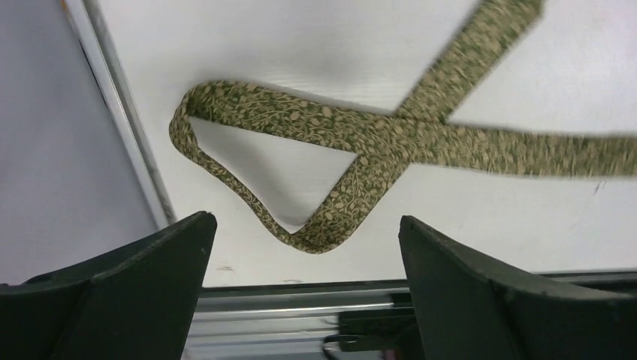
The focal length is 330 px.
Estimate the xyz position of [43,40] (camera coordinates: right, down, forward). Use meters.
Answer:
(-0.177, -0.093, 0.208)

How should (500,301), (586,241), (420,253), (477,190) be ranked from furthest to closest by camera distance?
(586,241) → (477,190) → (420,253) → (500,301)

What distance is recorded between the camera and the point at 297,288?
34.5 cm

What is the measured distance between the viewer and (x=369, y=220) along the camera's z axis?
0.957ft

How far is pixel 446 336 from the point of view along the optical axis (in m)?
0.094

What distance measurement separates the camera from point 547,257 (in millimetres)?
322

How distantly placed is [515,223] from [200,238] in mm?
282

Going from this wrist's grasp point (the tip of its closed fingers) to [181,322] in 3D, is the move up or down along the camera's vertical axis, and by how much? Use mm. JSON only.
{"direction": "down", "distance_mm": 32}

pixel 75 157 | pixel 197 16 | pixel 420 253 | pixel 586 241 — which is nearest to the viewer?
pixel 420 253

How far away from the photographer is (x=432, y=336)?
10.6 cm

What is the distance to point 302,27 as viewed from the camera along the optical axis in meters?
0.201

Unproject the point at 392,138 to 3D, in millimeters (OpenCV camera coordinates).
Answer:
(56, -34, 242)

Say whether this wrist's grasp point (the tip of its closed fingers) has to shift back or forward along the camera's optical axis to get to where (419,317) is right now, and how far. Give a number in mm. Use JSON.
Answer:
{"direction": "back", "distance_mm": 30}

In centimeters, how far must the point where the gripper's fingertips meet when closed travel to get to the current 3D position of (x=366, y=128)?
11.4

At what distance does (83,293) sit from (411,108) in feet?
0.709

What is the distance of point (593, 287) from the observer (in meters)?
0.344

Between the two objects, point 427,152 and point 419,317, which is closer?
point 419,317

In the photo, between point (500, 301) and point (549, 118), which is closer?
point (500, 301)

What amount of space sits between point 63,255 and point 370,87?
0.238m

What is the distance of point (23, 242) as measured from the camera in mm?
189

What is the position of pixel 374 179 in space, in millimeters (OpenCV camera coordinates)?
(47, -4, 264)

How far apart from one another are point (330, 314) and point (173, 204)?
0.682 feet

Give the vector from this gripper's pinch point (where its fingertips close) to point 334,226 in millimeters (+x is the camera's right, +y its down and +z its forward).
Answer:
(21, 20, 137)

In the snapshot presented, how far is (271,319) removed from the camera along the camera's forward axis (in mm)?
369

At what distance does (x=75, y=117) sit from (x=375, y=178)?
227 millimetres

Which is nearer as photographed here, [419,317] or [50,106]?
[419,317]

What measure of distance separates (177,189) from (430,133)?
0.207 metres
